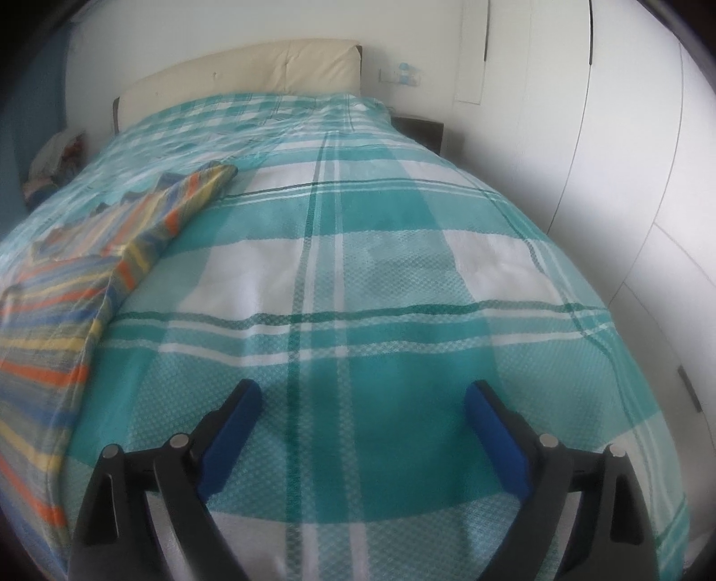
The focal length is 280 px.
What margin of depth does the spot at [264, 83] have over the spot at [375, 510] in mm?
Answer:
1036 mm
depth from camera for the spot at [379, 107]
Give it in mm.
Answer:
1177 mm
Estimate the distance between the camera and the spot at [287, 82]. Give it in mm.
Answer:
1142 mm
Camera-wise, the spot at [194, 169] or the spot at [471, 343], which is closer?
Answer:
The spot at [471, 343]
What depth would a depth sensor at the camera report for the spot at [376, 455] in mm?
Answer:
95 mm
